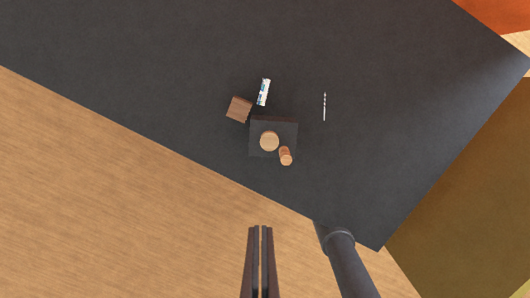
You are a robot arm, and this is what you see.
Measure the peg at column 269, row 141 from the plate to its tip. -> approximately 2 centimetres
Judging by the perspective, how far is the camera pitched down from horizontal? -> approximately 73 degrees
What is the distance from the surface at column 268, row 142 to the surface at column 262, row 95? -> approximately 9 centimetres
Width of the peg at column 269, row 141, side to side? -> approximately 4 centimetres
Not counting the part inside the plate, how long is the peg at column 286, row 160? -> approximately 6 centimetres
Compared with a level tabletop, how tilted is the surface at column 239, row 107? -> approximately 0 degrees
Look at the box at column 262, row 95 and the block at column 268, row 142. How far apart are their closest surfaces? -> approximately 3 centimetres
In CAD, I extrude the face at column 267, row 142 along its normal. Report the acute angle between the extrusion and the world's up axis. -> approximately 0 degrees
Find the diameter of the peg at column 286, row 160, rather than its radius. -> approximately 2 centimetres
